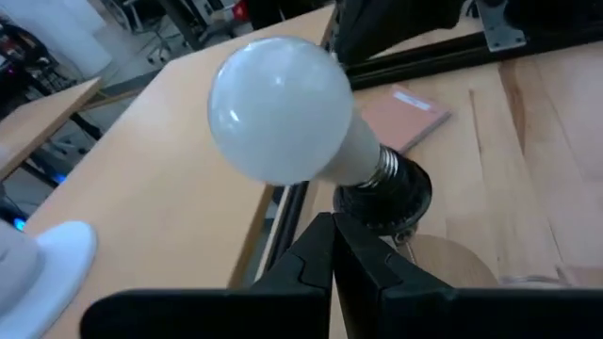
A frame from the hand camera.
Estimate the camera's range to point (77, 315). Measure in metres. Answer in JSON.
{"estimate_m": 0.486}
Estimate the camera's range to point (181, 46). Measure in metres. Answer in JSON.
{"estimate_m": 3.383}
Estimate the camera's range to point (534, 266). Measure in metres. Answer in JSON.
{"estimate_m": 0.288}
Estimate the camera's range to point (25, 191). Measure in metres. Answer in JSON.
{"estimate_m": 2.009}
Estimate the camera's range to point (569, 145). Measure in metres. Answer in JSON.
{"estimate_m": 0.351}
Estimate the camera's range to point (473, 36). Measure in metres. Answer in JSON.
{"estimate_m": 0.524}
